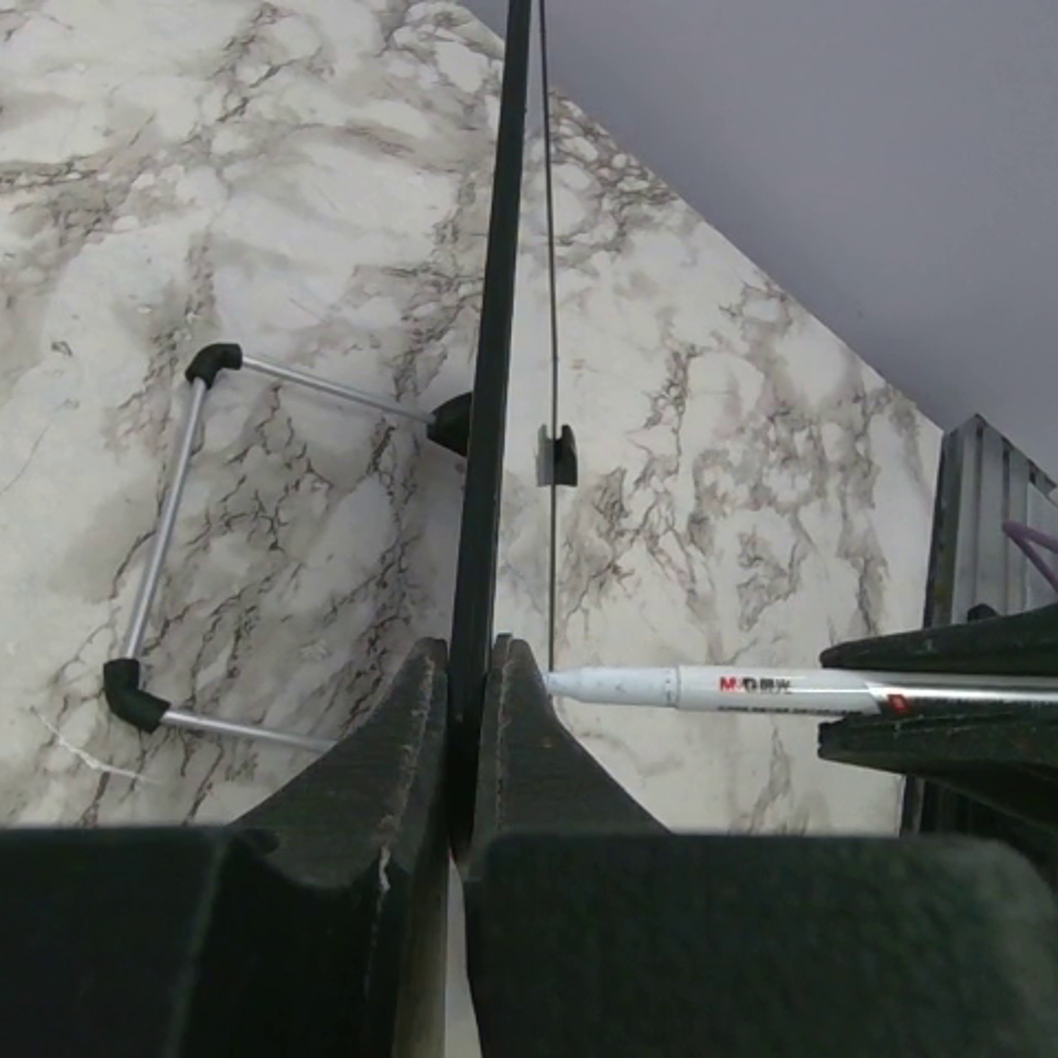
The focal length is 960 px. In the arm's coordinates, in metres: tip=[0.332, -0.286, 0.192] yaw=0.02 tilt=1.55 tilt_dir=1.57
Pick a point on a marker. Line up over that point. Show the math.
Marker: at (818, 693)
Going straight down, the gripper lands at: (187, 946)
Error right in the picture ≈ 0.084 m
Error up in the picture ≈ 0.020 m
Picture right, in the arm's axes = (cos(yaw), sin(yaw)) = (cos(0.02), sin(0.02)) = (1.000, 0.020)
Picture up, in the arm's axes = (-sin(yaw), cos(yaw)) = (-0.020, 1.000)
Move = error right × picture right + error up × picture up = 0.084 × (1.000, 0.020) + 0.020 × (-0.020, 1.000) = (0.084, 0.022) m
Target = tip + move = (0.332, -0.286) + (0.084, 0.022) = (0.416, -0.264) m
Distance to move = √(0.084² + 0.022²) = 0.087 m
Lined up before moving (within 0.02 m)? 0.087 ≥ 0.02, so no
